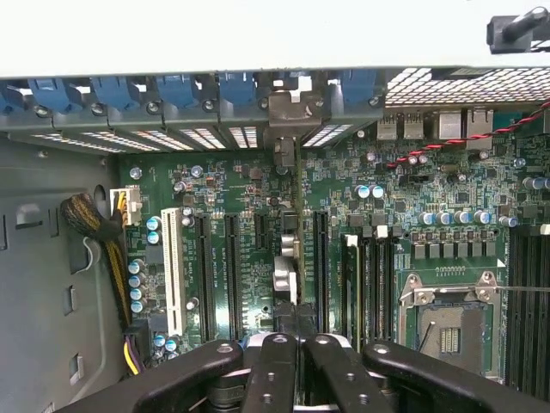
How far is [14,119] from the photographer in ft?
0.399

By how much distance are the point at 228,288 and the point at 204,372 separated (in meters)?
0.149

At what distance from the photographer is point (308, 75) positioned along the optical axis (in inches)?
4.76

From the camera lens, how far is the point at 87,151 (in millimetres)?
191

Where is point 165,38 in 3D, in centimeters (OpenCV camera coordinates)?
(-2.7, -4.2, 8.2)

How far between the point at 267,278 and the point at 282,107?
0.474 feet

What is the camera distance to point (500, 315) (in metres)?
0.249

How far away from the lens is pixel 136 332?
0.727ft

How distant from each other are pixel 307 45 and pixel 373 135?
0.161 metres

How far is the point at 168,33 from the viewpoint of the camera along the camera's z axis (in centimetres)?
8.2

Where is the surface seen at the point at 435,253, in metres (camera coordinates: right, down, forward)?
(0.114, 0.030, 0.238)

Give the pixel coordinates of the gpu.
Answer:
(287,277)

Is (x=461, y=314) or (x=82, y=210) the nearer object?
(x=82, y=210)

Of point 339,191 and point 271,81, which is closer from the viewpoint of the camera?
point 271,81

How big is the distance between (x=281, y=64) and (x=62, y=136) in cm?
10.6

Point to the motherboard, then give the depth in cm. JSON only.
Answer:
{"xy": [429, 207], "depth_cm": 24.2}

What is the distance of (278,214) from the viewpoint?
238 mm

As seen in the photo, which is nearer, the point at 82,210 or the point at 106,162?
the point at 82,210

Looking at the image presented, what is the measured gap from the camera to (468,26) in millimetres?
85
